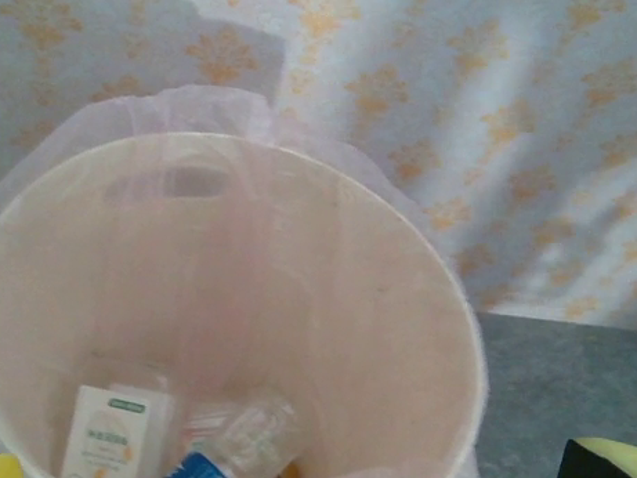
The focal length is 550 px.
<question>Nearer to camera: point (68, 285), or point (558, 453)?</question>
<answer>point (68, 285)</answer>
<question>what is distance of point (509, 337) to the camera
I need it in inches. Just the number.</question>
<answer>29.9</answer>
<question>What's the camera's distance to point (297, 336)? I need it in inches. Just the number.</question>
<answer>17.7</answer>
